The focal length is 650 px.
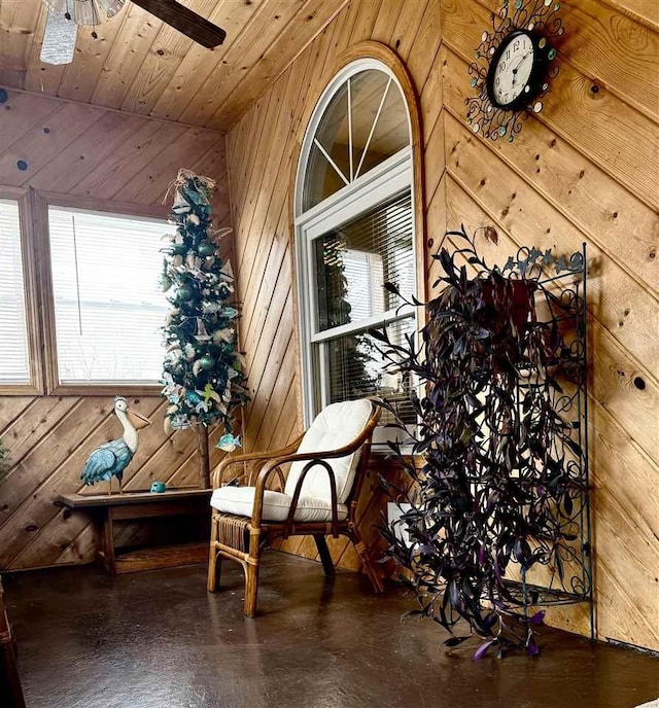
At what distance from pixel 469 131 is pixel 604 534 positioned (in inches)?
67.1

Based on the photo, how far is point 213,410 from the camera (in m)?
4.22

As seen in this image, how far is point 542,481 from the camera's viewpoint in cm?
207

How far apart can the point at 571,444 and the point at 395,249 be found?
1.58m

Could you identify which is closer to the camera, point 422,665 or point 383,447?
point 422,665

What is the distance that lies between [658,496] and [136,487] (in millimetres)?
3406

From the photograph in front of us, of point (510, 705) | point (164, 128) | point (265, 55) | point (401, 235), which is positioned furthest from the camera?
point (164, 128)

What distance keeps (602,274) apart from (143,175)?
11.7 feet

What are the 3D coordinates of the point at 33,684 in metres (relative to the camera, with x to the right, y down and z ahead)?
(-0.93, 1.04, 2.03)

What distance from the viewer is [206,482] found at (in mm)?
4293

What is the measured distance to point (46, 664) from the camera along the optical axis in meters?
2.22

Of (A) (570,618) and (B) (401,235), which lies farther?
(B) (401,235)

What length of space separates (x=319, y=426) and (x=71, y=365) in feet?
6.41

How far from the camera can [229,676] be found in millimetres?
2029

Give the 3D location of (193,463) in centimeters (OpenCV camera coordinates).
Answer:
(-98, 79, 467)

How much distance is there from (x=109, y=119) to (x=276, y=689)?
4.09 meters

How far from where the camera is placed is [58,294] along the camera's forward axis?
4395mm

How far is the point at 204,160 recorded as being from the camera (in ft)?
16.4

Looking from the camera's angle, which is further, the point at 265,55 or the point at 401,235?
the point at 265,55

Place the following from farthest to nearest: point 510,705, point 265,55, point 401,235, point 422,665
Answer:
point 265,55
point 401,235
point 422,665
point 510,705

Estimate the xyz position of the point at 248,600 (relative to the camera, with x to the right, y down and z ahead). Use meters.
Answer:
(-0.34, 1.03, 2.69)

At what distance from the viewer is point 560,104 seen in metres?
2.36

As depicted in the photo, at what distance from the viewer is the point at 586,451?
7.43ft
